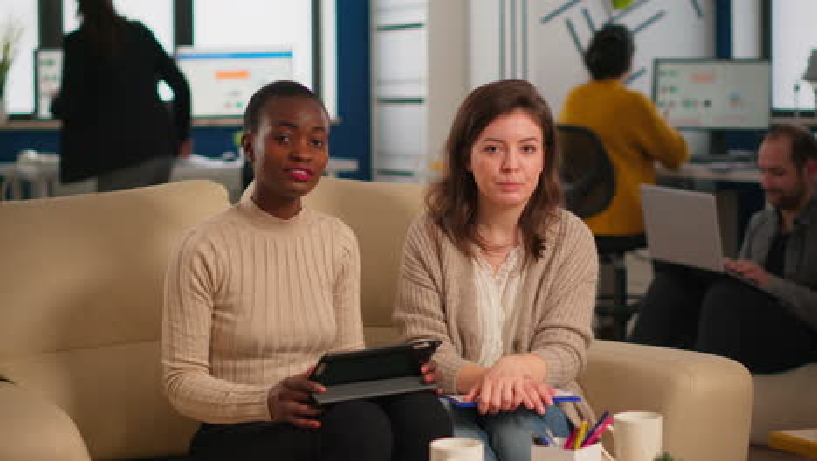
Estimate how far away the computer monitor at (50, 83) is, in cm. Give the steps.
Edge pixels: (48, 48), (48, 119)
True size ≈ 34.8 cm
Apparent size = 119 − 48 = 71 px
Focal length ≈ 1260 px
Depth = focal length × true size / apparent size = 1260 × 34.8 / 71 = 617.6 cm
